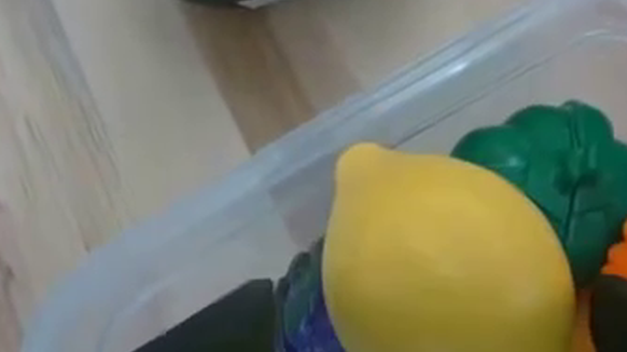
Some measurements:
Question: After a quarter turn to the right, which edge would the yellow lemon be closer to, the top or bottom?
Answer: bottom

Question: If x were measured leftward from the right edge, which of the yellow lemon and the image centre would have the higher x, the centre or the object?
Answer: the centre

